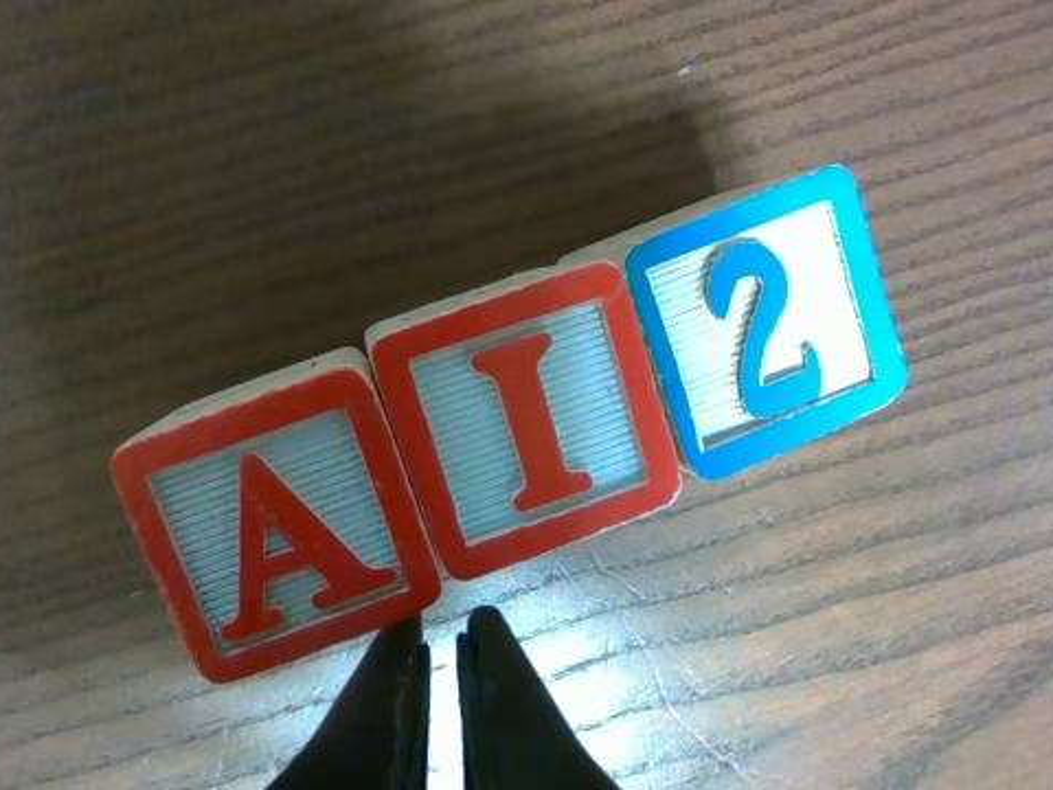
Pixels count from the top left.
In pixel coordinates where y counts downward from the top row, which of the block near column 264, row 490 or the cube near column 751, row 266 has the smaller y value? the cube
With the camera held level facing north, which way from centre lies the block near column 264, row 490, west or east? west
To slide the cube near column 751, row 266 until it touches the block near column 264, row 490, which way, left or right, must the cube near column 751, row 266 be pushed as seen in the image? left
If the robot kept only the left half of the image, would the cube near column 751, row 266 still be visible? no
